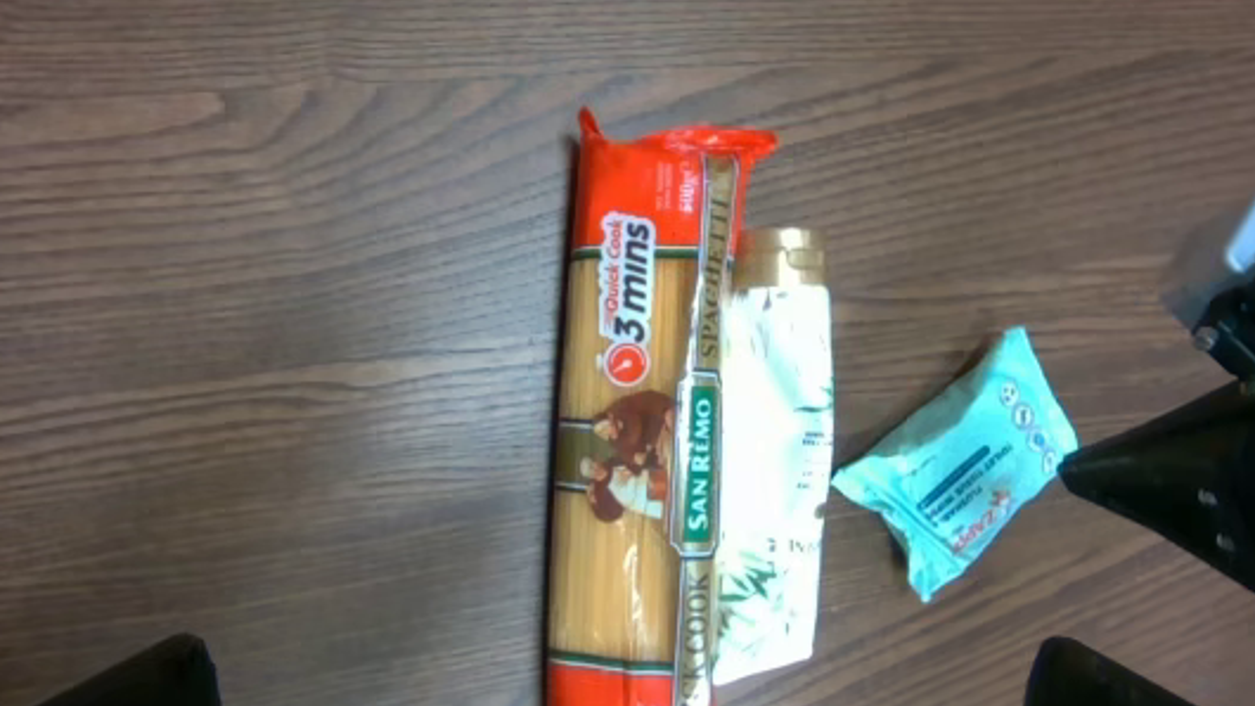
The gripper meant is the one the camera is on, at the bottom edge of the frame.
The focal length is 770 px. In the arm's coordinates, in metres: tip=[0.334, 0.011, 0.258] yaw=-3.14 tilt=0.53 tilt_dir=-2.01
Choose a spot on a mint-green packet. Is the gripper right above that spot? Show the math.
Mint-green packet: at (964, 463)
Where the gripper would land: (461, 492)
Gap right in the image ≈ 0.250 m
Gap up in the image ≈ 0.015 m
Image right, in the arm's axes = (cos(yaw), sin(yaw)) = (cos(-3.14), sin(-3.14)) = (-1.000, -0.002)
Image up, in the arm's axes = (-sin(yaw), cos(yaw)) = (0.002, -1.000)
Move = gap right × image right + gap up × image up = 0.250 × (-1.000, -0.002) + 0.015 × (0.002, -1.000) = (-0.250, -0.015) m
Goal = tip + move = (0.334, 0.011) + (-0.250, -0.015) = (0.084, -0.004) m
Distance to move = √((-0.250)² + (-0.015)²) = 0.250 m
Lined up (within 0.02 m)? 0.250 ≥ 0.02, so no
